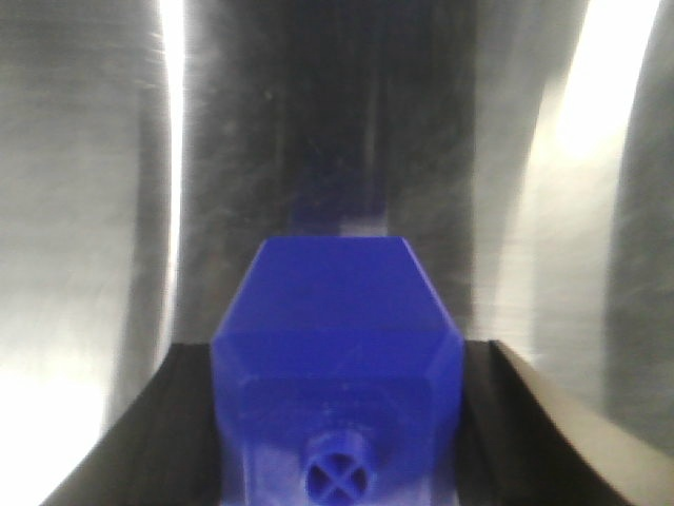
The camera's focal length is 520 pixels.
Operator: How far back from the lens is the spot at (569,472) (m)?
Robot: The depth is 0.067m.
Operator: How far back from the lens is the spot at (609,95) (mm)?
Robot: Approximately 182mm.
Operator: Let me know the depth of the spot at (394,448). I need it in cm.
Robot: 8.1cm, roughly.
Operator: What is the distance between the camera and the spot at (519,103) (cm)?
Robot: That's 18.2cm.
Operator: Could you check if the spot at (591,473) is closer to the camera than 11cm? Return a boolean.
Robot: true
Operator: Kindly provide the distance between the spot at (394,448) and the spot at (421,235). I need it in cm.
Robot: Roughly 11.5cm in a straight line.
